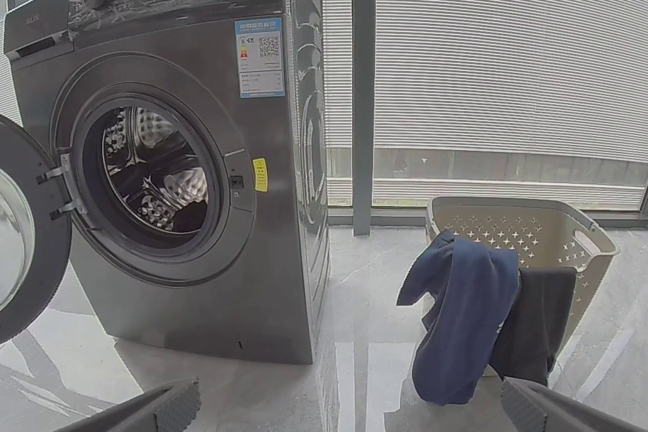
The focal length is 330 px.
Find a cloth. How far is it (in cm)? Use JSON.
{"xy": [469, 277], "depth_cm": 50.3}
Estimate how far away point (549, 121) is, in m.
1.208
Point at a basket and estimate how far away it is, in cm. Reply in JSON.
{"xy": [552, 233], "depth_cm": 74.4}
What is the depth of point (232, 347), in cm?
71.2
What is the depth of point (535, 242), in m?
0.775
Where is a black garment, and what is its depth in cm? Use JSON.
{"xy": [532, 334], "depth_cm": 53.3}
